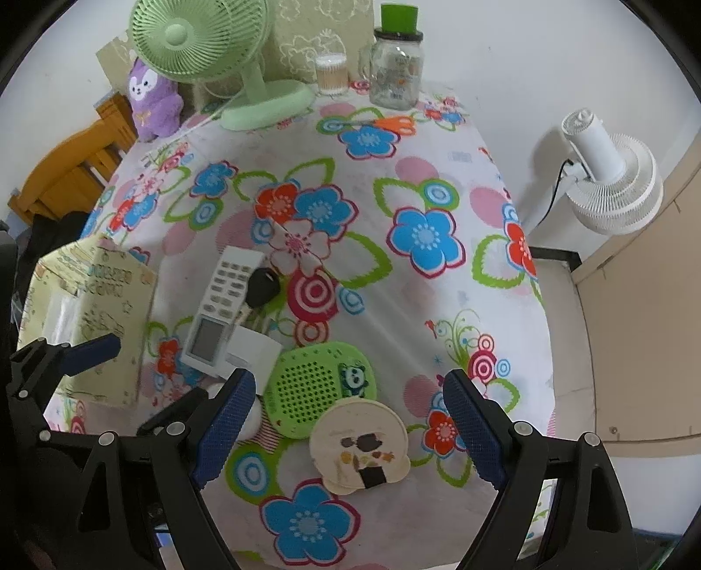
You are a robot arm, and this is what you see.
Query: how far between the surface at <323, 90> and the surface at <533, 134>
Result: That's roughly 52.8 centimeters.
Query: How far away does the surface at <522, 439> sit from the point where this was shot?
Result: That's 6.2 centimeters.
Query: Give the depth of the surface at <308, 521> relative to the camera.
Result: 16.9 centimeters, roughly.
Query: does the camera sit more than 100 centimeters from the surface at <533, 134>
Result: No
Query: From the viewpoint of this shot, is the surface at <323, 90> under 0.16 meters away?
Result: No
